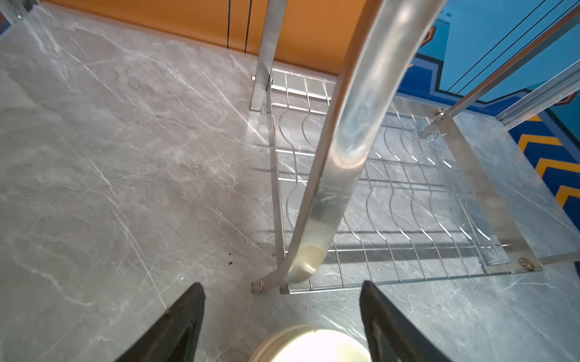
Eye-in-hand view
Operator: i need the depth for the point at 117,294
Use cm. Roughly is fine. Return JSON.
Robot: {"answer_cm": 19}
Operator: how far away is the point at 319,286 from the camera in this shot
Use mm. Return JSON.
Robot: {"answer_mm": 247}
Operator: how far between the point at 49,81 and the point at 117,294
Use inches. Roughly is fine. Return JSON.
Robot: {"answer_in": 11}
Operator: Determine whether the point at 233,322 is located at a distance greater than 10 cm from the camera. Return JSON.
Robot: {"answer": true}
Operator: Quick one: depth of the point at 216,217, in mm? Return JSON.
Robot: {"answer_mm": 252}
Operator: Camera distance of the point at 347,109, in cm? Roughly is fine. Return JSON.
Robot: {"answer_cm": 7}
